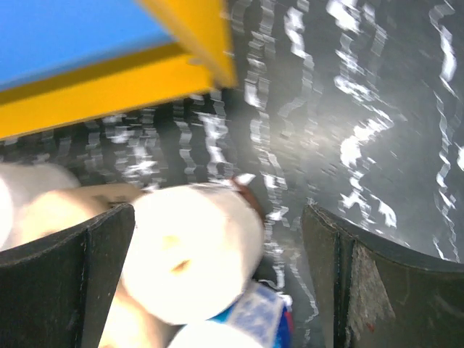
In Hebrew reading order, which of the cream-wrapped roll at (196, 253) or the white roll at (23, 183) would be read first? -> The cream-wrapped roll.
If the camera pans right, does the white roll at (23, 183) leave the frame later or earlier than whatever is at the centre right now? -> Earlier.
Scanning upward from the bottom edge of the image, which of the cream-wrapped roll at (196, 253) or the white roll at (23, 183) do you hit first? -> The cream-wrapped roll.
